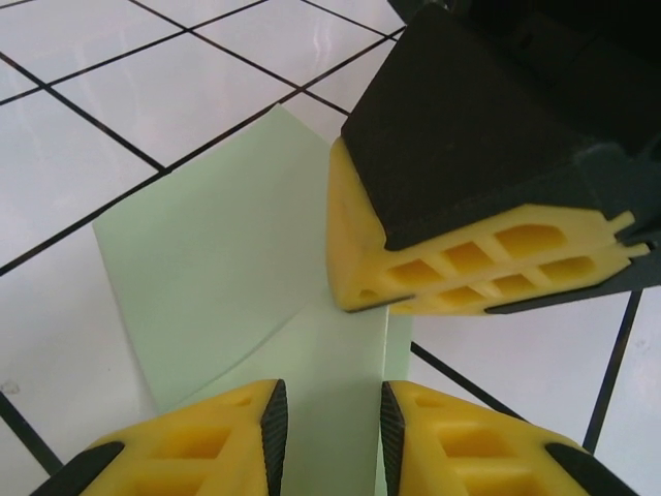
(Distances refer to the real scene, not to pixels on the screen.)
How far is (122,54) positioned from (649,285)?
0.286 meters

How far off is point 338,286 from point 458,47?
5.8 cm

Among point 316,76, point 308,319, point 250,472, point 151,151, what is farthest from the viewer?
point 316,76

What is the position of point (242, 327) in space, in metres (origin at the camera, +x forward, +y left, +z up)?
(0.146, 0.031, -0.027)

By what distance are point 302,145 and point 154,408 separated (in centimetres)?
13.9

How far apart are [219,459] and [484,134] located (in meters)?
0.064

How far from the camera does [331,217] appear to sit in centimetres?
9.9

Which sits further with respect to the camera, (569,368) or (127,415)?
(569,368)

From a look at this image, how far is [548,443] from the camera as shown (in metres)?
0.064

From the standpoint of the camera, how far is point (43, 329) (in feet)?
0.458

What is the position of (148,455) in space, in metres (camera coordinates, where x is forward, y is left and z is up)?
(0.062, 0.028, -0.031)

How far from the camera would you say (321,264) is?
166mm

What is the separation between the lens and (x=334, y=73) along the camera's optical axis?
26.0 centimetres

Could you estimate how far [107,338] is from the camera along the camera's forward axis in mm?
140

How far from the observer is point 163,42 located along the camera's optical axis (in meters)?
0.263

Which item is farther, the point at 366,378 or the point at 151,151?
the point at 151,151

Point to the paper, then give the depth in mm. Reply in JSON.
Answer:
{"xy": [228, 239], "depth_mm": 170}

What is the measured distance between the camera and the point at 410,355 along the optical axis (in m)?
0.147
